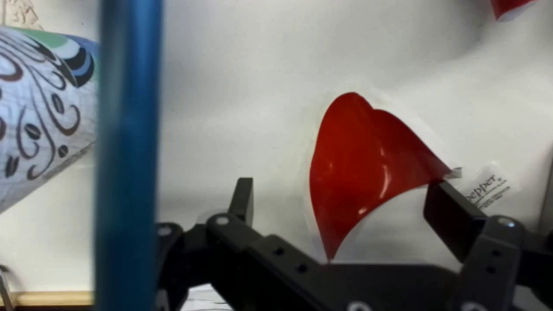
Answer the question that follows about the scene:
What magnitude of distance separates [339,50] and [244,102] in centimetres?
6.3

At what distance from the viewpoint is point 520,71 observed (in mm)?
169

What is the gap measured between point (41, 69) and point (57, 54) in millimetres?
18

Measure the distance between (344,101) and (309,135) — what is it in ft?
0.096

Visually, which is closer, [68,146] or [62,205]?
[68,146]

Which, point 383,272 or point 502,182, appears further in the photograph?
point 502,182

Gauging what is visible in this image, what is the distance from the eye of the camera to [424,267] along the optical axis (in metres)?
0.094

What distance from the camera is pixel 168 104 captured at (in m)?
0.202

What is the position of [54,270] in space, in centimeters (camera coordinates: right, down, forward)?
(-18.3, 9.5, 26.5)

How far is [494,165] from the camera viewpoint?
0.618 feet

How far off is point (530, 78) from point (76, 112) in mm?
225

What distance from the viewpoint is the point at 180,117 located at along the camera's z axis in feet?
0.669

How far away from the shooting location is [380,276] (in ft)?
0.295

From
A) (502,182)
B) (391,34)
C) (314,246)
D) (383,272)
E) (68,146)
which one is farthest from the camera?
(314,246)

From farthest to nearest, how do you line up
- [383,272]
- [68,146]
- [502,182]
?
[502,182] > [68,146] > [383,272]

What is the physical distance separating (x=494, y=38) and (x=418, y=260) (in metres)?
0.144

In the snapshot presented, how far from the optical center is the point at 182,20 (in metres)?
0.182

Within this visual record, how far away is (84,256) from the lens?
10.07 inches

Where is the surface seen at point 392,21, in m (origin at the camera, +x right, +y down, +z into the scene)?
(0.061, -0.070, 0.169)

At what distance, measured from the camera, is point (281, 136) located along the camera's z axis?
0.200 m

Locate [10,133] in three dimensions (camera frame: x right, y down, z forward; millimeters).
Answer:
(-88, -7, 107)

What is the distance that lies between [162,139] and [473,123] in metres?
0.189

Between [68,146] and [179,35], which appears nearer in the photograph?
[68,146]
